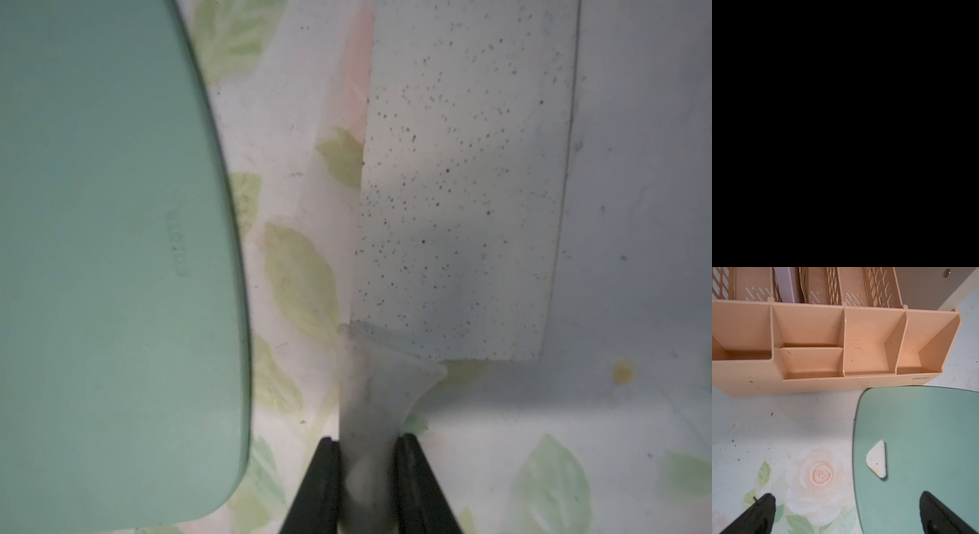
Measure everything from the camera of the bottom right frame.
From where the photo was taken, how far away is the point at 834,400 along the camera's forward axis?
24.7 cm

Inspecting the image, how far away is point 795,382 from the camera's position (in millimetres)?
203

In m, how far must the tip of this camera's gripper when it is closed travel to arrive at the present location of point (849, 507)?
0.151

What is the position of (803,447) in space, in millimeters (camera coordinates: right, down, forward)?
(-62, 65, 223)

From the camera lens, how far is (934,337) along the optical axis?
0.252 m

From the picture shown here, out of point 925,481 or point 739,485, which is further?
point 925,481

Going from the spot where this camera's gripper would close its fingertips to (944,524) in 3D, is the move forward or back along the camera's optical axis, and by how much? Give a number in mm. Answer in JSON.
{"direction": "back", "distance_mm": 27}

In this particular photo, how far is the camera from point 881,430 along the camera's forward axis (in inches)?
9.78

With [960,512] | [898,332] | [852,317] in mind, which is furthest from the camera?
[960,512]

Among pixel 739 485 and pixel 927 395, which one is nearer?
pixel 739 485

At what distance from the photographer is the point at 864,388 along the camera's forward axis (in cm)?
26.1

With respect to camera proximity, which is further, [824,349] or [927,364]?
[927,364]

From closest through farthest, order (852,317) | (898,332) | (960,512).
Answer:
1. (852,317)
2. (898,332)
3. (960,512)

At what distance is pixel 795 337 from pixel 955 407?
0.307 meters

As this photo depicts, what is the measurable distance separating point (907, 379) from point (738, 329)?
0.788 feet

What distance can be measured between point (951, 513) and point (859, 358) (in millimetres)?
205

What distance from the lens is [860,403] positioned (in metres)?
0.253

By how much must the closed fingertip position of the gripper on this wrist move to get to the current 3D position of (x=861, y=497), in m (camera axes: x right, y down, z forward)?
(0.022, 0.082, 0.125)

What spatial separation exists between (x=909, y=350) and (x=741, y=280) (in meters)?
0.315

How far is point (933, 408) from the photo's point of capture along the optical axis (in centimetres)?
27.5

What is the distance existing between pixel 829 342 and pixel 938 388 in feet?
0.731

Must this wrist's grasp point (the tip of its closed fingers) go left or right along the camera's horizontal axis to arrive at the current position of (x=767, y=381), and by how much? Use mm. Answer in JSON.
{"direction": "left", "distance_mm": 99}

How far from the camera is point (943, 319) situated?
215 mm

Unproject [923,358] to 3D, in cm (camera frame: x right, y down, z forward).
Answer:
(14.6, -7.4, 27.9)

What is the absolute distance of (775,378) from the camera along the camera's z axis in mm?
183

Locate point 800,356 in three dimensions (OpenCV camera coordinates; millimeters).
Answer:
(-59, -53, 198)

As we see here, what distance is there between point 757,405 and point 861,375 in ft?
0.520
